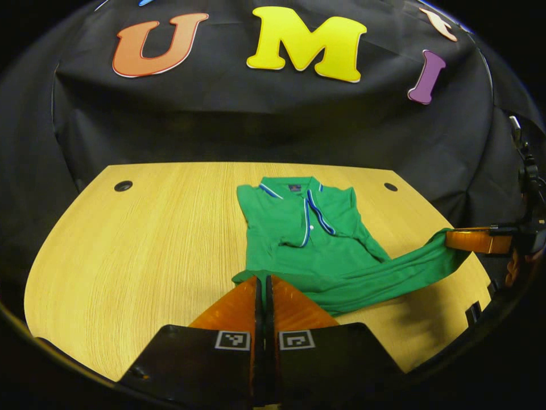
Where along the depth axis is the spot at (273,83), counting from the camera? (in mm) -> approximately 364 mm
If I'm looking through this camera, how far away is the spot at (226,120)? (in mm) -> approximately 414 mm
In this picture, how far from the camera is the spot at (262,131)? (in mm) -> approximately 456 mm
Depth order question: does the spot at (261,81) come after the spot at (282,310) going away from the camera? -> yes
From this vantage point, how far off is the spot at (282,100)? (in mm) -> approximately 400 mm
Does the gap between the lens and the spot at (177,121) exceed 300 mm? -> yes
